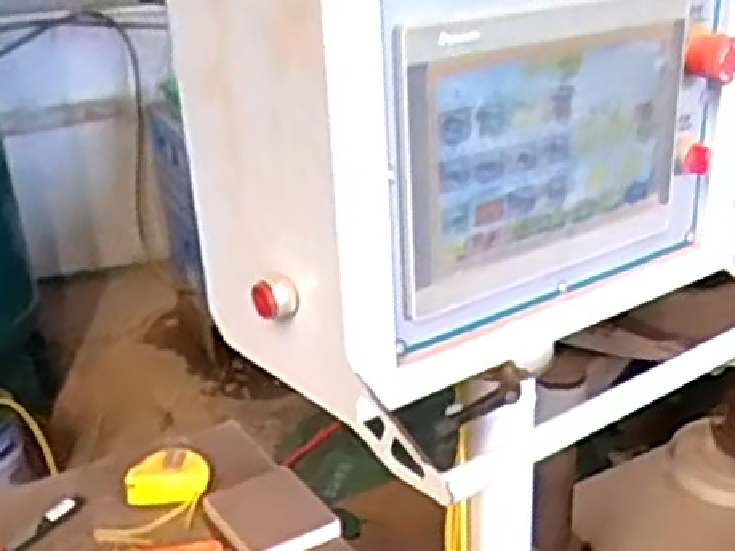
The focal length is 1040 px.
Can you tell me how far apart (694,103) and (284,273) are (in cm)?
36.6

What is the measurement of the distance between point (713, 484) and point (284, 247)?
41.66 inches

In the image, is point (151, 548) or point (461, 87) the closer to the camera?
point (461, 87)

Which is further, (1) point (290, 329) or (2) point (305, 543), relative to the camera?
(2) point (305, 543)

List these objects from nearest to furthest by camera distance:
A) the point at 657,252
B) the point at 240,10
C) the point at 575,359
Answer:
the point at 240,10 < the point at 657,252 < the point at 575,359

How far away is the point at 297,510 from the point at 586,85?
0.512m

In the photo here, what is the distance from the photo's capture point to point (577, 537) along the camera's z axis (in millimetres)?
1422

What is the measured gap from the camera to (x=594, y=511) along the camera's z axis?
59.55 inches

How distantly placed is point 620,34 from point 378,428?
33.5 cm

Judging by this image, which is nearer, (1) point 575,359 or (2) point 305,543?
(2) point 305,543

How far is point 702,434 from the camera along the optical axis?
164.7 centimetres

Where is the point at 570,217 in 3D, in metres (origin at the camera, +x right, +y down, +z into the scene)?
(0.152, -0.044, 0.778)

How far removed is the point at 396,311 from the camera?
70.0cm

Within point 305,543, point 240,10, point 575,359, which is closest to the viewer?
point 240,10

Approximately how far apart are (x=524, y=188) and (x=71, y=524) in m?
0.591

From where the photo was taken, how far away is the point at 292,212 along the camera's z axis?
68.5cm

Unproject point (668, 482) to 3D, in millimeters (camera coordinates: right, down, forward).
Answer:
(475, 327, 1579)

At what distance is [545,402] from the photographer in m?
1.303

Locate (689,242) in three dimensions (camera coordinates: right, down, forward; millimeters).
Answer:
(279, -30, 883)

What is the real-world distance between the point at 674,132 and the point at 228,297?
0.374 meters

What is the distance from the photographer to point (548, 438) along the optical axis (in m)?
0.715

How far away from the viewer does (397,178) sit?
0.666 meters

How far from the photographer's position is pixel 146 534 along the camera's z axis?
3.380 feet
